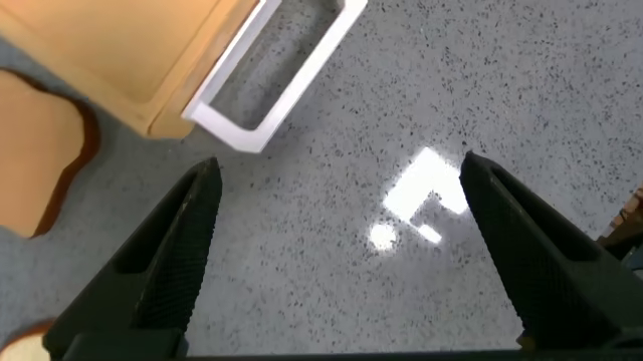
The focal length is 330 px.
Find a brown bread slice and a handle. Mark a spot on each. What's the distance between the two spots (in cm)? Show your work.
Brown bread slice: pixel (36, 150), depth ~ 24.5 cm
Handle: pixel (309, 73), depth ~ 22.9 cm
Gap in the image plane ~ 21.5 cm
Depth gap = 24.5 - 22.9 = 1.6 cm
Distance = sqrt(gap in the image plane**2 + depth gap**2) = sqrt(21.5**2 + 1.6**2) = 21.6 cm
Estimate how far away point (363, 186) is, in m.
0.281
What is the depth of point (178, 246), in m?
0.083
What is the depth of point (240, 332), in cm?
29.0
